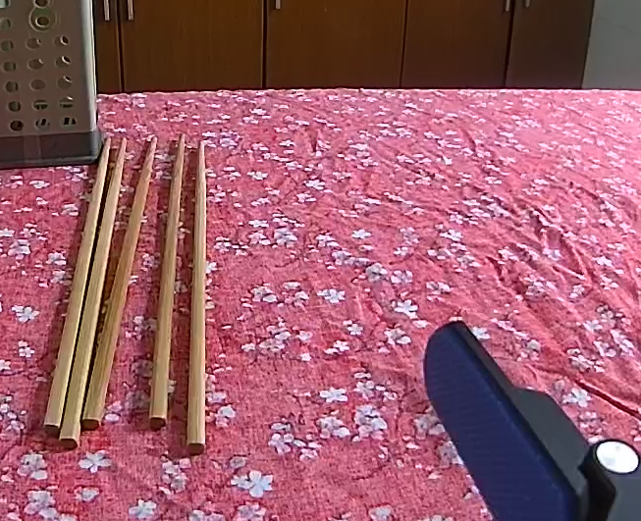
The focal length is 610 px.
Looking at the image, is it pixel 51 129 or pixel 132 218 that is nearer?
pixel 132 218

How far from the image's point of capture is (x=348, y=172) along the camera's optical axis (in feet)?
1.383

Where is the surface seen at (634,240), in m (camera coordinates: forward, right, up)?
(0.372, 0.215, 0.004)

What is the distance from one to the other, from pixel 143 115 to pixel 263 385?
0.311 metres

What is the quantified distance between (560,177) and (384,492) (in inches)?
12.55

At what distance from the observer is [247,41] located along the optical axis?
151.9cm

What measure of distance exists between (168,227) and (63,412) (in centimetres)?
14.4

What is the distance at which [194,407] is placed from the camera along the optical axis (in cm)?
22.6

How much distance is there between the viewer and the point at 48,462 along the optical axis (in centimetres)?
19.9

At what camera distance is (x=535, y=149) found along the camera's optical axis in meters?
0.492

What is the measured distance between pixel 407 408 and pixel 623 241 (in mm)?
218

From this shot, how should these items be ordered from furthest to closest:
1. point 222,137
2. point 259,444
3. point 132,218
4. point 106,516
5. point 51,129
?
point 222,137, point 51,129, point 132,218, point 259,444, point 106,516

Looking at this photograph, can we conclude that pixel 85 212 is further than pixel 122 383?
Yes

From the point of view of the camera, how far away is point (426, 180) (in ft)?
1.396

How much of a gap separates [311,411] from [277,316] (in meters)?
0.061

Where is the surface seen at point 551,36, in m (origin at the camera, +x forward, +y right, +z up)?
(1.828, 0.803, 0.693)

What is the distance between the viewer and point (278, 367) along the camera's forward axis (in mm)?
260

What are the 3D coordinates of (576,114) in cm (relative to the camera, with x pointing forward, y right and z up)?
(58.2, 27.4, 13.8)

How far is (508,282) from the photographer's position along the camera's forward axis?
0.325 metres

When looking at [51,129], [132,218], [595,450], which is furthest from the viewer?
[51,129]

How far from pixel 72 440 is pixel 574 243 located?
0.304 m

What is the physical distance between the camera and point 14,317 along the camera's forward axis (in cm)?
25.9

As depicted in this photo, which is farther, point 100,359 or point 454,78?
point 454,78
